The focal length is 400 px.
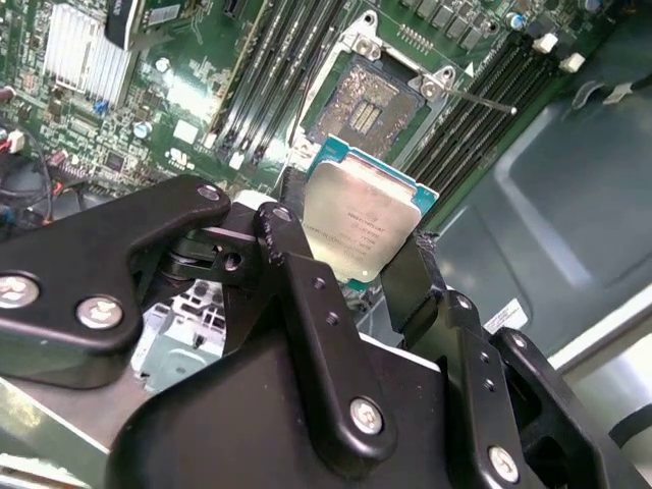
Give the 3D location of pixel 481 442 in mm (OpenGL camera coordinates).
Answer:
(27, -35, -69)

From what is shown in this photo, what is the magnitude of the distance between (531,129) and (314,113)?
137 mm

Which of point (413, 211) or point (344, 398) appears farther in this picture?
point (413, 211)

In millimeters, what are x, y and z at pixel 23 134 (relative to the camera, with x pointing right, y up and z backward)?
(-202, 72, -268)

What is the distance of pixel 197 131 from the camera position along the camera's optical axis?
26.3 cm

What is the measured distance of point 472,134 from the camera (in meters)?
0.256

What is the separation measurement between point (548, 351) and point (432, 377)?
0.336 ft

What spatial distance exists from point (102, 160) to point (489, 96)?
0.845ft

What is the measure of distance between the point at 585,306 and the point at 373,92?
6.34 inches

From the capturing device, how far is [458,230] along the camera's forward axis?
0.896 feet

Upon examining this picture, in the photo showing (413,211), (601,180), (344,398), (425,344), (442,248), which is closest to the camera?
(344,398)

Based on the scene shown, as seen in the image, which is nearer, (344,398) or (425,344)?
(344,398)

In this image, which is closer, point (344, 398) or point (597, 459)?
point (344, 398)

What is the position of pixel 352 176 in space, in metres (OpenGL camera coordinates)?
(0.010, 0.022, -0.136)

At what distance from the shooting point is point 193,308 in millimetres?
339

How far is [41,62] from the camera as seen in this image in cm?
24.2

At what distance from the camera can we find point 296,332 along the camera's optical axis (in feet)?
0.244

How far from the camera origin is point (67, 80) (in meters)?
0.242

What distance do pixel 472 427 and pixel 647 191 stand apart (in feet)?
0.501

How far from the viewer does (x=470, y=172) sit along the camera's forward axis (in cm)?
26.8

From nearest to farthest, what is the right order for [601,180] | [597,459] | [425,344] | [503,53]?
[597,459]
[425,344]
[601,180]
[503,53]

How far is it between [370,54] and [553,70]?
106 mm

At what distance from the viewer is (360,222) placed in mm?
145
